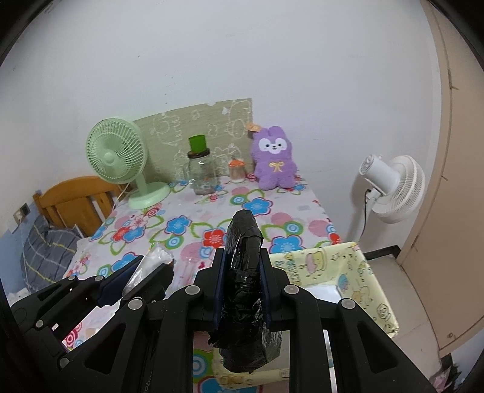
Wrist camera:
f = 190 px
Assuming x increases rightward, does the white fan at (x=399, y=180) have a larger x-coordinate than the image's centre pixel?
Options: yes | no
yes

Which way would a fan aimed from the green fan at (x=116, y=152) at the purple plush toy push the air, left or right as seen by the camera?
Options: left | right
right

If I'm looking into the lens and want the purple plush toy moved next to the white fan at (x=399, y=180), do I move it to my right or left?
Options: left | right
left

Splitting the image down the middle and listing items per half, on which half's list, right or left, does the yellow cartoon-print box at (x=340, y=265) appear?
Options: left | right
right

